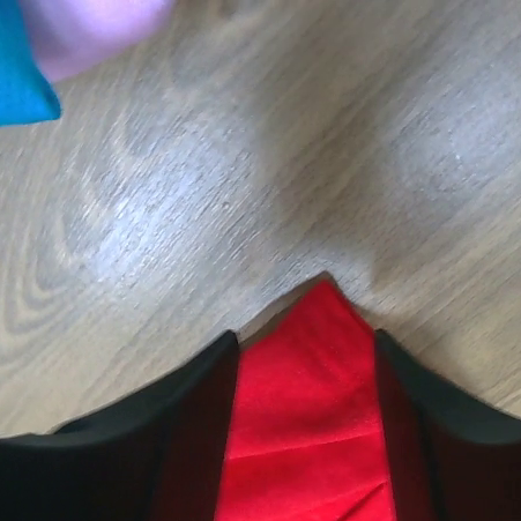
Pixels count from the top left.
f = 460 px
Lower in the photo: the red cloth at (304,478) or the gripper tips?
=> The red cloth at (304,478).
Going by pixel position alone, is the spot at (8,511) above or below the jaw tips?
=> Below.
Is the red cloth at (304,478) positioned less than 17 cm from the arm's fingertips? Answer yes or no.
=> Yes.
